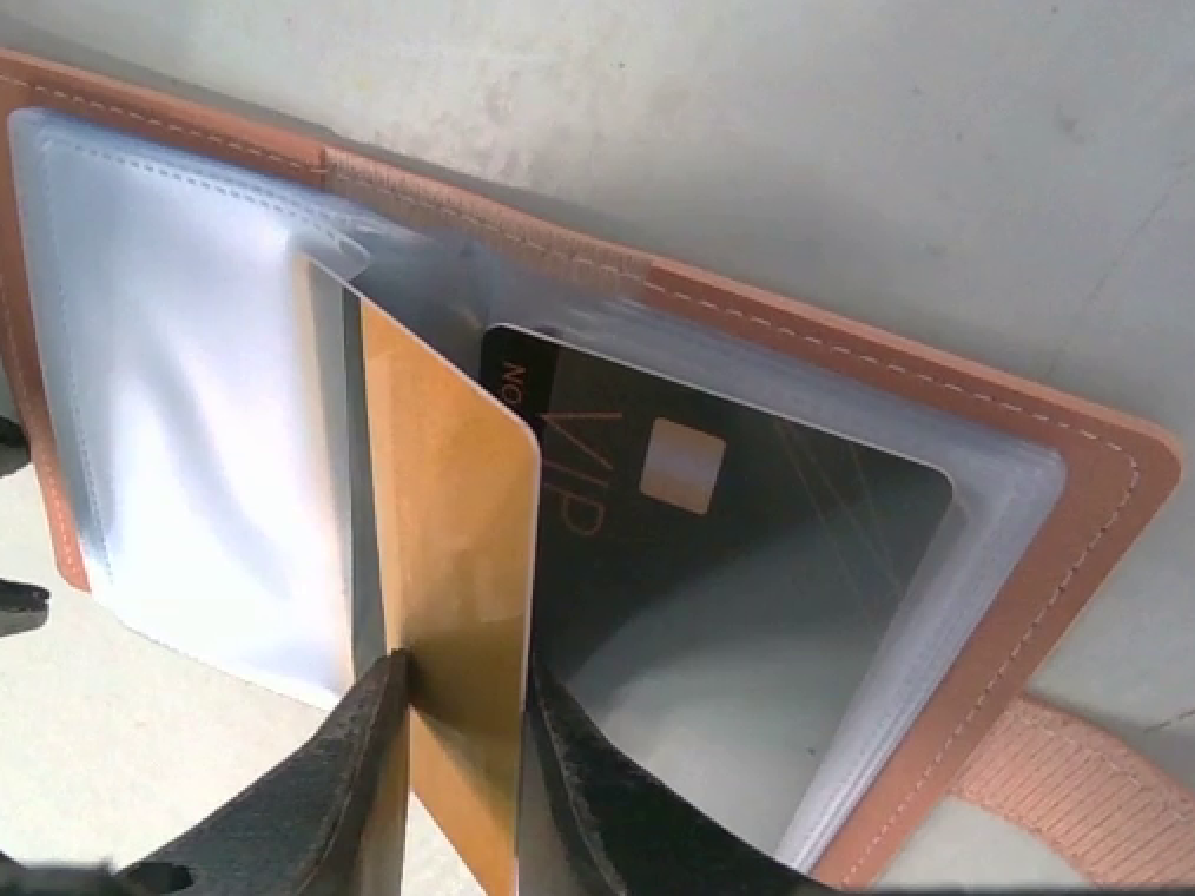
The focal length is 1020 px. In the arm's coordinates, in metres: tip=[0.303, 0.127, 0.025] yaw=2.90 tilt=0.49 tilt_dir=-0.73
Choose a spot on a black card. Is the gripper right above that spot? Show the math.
Black card: pixel (736, 503)
Spot straight below the gripper: (459, 676)
Offset right in the image ≈ 0.034 m
Offset up in the image ≈ 0.038 m
Image right, in the arm's axes = (cos(yaw), sin(yaw)) = (cos(2.90), sin(2.90)) = (-0.971, 0.239)
Image up, in the arm's axes = (-sin(yaw), cos(yaw)) = (-0.239, -0.971)
Move = offset right · image right + offset up · image up = 0.034 · (-0.971, 0.239) + 0.038 · (-0.239, -0.971) = (-0.042, -0.029) m
Goal = tip + move = (0.303, 0.127) + (-0.042, -0.029) = (0.261, 0.098) m
Length of the move = √((-0.042)² + (-0.029)²) = 0.051 m
Lined up (within 0.02 m)? 0.051 ≥ 0.02, so no
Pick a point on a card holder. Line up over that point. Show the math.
Card holder: pixel (901, 373)
Spot straight below the gripper: (459, 676)
Offset right in the image ≈ 0.047 m
Offset up in the image ≈ 0.054 m
Image right, in the arm's axes = (cos(yaw), sin(yaw)) = (cos(2.90), sin(2.90)) = (-0.971, 0.239)
Image up, in the arm's axes = (-sin(yaw), cos(yaw)) = (-0.239, -0.971)
Move = offset right · image right + offset up · image up = 0.047 · (-0.971, 0.239) + 0.054 · (-0.239, -0.971) = (-0.059, -0.041) m
Goal = tip + move = (0.303, 0.127) + (-0.059, -0.041) = (0.244, 0.086) m
Length of the move = √((-0.059)² + (-0.041)²) = 0.072 m
Already lined up (within 0.02 m)? 0.072 ≥ 0.02, so no
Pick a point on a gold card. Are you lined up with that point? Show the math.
Gold card: pixel (441, 538)
Spot straight below the gripper: (459, 676)
Offset right in the image ≈ -0.001 m
Offset up in the image ≈ 0.028 m
Image right, in the arm's axes = (cos(yaw), sin(yaw)) = (cos(2.90), sin(2.90)) = (-0.971, 0.239)
Image up, in the arm's axes = (-sin(yaw), cos(yaw)) = (-0.239, -0.971)
Move = offset right · image right + offset up · image up = -0.001 · (-0.971, 0.239) + 0.028 · (-0.239, -0.971) = (-0.006, -0.027) m
Goal = tip + move = (0.303, 0.127) + (-0.006, -0.027) = (0.297, 0.100) m
Length of the move = √((-0.006)² + (-0.027)²) = 0.028 m
Lined up (within 0.02 m)? 0.028 ≥ 0.02, so no
